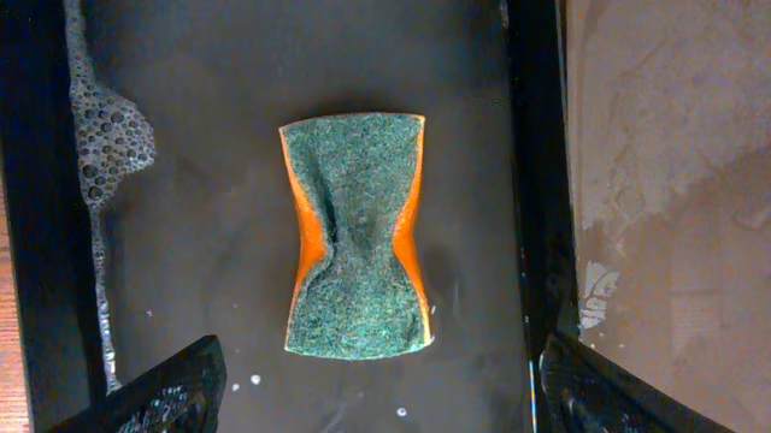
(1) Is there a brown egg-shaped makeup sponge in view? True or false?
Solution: false
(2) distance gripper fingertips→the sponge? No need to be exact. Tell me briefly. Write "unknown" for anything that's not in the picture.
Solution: 6 cm, roughly.
